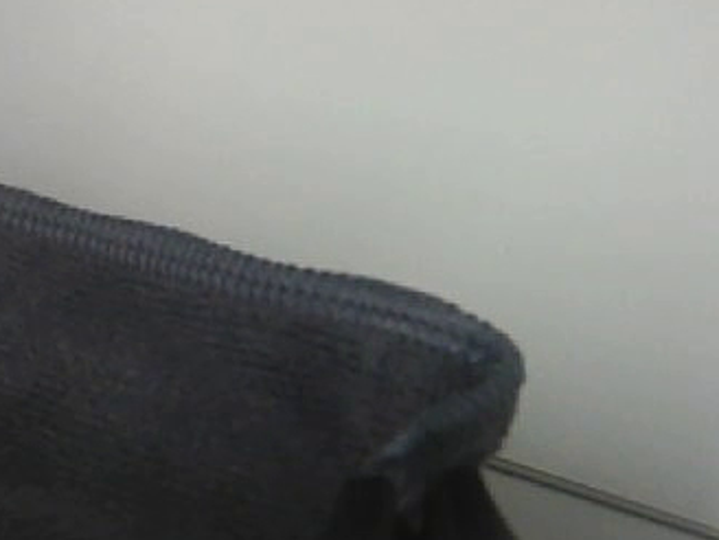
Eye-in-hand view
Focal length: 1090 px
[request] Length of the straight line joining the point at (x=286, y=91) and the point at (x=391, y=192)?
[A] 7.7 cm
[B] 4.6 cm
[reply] [B]
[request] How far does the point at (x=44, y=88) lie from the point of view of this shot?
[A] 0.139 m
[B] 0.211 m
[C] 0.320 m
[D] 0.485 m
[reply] [C]
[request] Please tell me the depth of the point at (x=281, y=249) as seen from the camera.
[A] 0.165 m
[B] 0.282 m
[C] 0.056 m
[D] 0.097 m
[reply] [B]
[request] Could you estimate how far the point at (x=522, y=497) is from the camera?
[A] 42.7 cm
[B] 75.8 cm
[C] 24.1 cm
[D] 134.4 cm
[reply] [C]
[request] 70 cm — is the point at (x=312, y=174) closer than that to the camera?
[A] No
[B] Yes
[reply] [B]
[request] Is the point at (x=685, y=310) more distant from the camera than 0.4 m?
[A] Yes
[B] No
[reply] [B]
